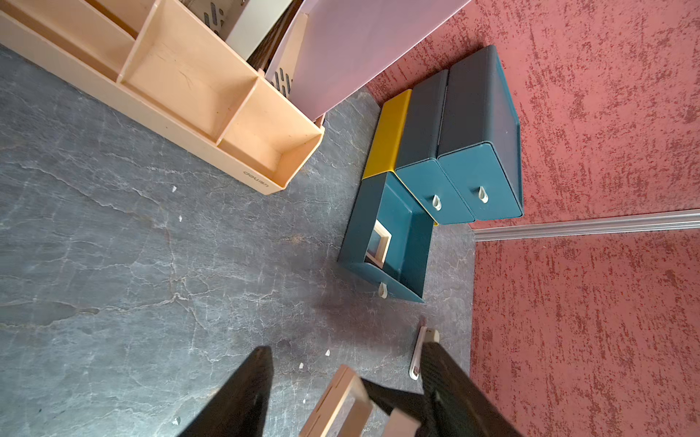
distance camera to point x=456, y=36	43.0 cm.
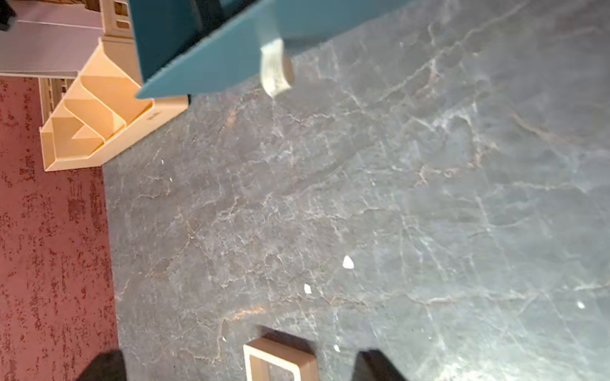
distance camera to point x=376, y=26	25.6 cm.
